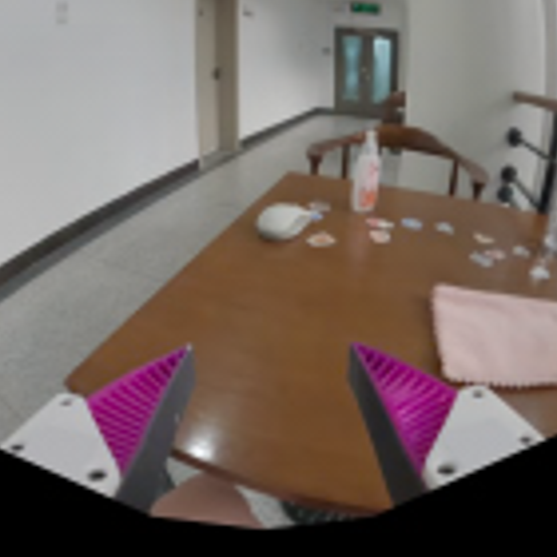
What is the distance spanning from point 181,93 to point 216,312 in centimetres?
292.4

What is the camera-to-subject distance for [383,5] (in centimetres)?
532.5

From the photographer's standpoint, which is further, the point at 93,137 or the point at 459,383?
the point at 93,137

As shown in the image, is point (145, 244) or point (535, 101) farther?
point (145, 244)

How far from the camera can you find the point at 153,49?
85.24 inches

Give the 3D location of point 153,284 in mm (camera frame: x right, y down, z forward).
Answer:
(-616, 45, 1653)

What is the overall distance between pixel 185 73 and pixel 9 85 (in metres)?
1.787

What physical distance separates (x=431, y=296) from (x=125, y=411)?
404 millimetres

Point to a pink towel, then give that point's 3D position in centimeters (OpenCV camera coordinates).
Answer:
(527, 340), at (29.1, 8.9, 32.6)

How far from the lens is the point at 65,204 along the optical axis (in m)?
1.849

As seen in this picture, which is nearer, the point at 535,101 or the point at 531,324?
the point at 531,324

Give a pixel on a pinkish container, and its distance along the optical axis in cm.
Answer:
[368,173], 59.0 cm

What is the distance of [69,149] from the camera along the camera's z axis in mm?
1760

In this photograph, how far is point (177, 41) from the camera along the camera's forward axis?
2.384 m

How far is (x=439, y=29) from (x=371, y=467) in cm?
188.8

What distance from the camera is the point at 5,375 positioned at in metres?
1.011

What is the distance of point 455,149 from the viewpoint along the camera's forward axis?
153.0 centimetres

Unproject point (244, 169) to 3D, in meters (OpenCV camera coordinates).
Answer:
(-0.335, -1.083, 3.342)

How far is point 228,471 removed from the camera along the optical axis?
0.763 ft

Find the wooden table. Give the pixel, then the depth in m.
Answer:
[296, 328], 0.374 m
